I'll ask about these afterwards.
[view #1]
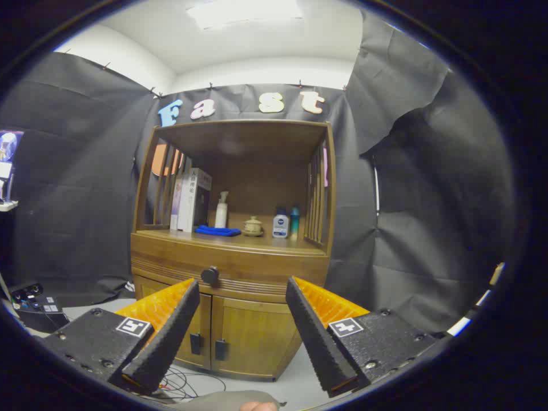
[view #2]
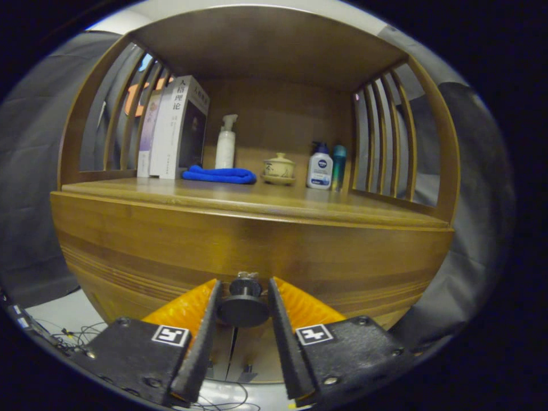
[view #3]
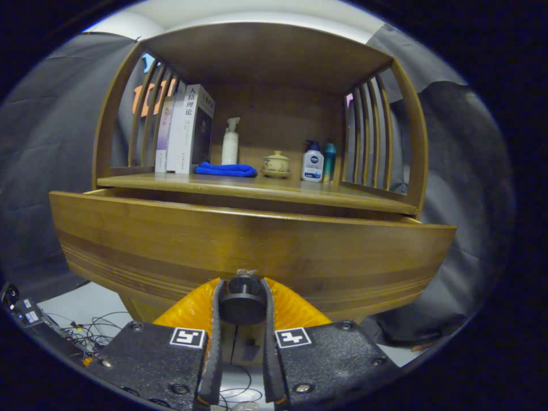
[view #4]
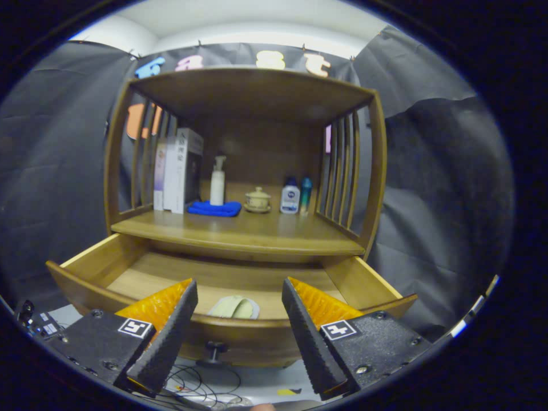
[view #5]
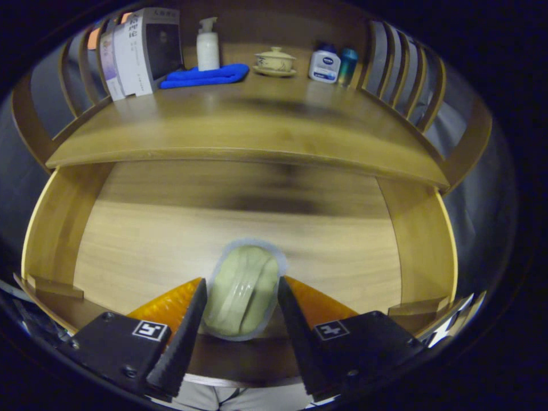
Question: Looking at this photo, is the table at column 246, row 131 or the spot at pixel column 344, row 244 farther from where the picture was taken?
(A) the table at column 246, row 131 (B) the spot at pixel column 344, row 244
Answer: (B)

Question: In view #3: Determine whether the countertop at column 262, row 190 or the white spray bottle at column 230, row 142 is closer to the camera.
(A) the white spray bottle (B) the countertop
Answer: (B)

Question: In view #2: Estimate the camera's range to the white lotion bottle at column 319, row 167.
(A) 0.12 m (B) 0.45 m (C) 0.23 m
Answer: (B)

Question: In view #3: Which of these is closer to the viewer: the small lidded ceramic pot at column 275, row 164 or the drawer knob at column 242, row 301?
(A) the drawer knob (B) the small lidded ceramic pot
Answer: (A)

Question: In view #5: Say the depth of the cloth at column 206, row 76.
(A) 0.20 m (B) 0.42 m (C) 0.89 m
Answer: (A)

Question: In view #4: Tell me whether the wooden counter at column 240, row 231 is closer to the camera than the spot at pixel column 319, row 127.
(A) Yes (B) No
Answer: (A)

